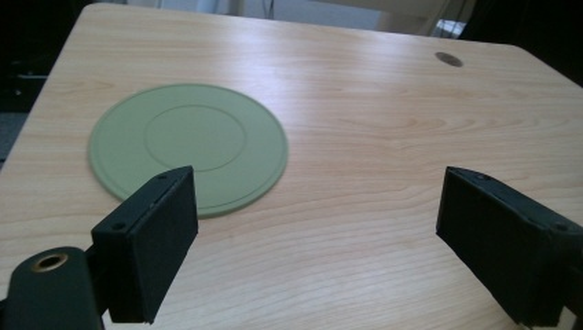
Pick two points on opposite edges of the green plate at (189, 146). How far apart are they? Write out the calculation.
True size ~ 15.7 cm
Opposite edges: (96, 125), (283, 168)
Size in pixels = sqrt((283 - 96)**2 + (168 - 125)**2) = 192 px
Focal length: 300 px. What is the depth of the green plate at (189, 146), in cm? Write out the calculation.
Distance = focal length * true size / size in pixels = 300 * 15.7 / 192 = 24.5 cm
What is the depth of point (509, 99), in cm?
44.5
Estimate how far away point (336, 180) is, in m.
0.26
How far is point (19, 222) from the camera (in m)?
0.18
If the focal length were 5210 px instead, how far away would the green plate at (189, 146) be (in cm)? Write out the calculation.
Distance = focal length * true size / size in pixels = 5210 * 15.7 / 192 = 426.0 cm
